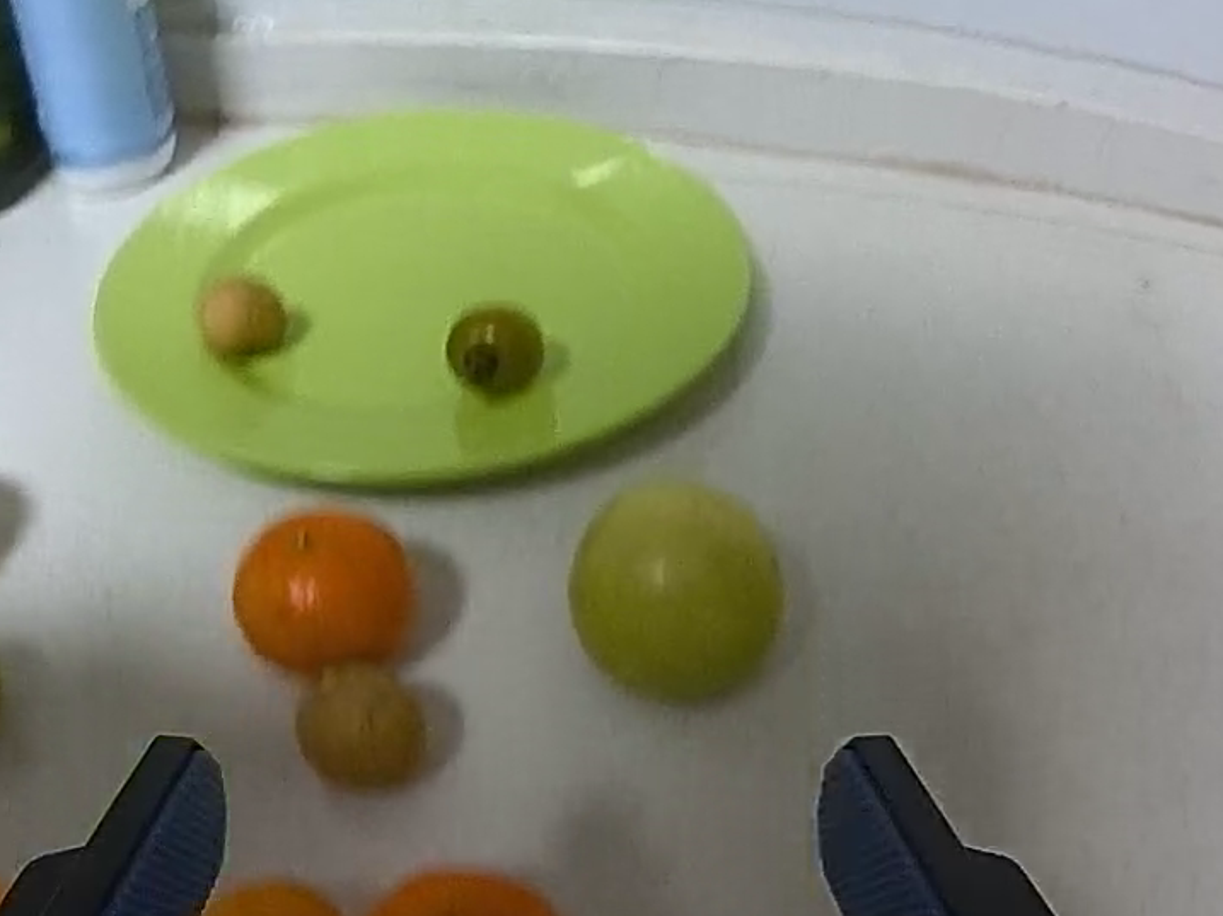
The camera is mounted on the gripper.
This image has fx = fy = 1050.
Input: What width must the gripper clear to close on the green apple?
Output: 0.047 meters
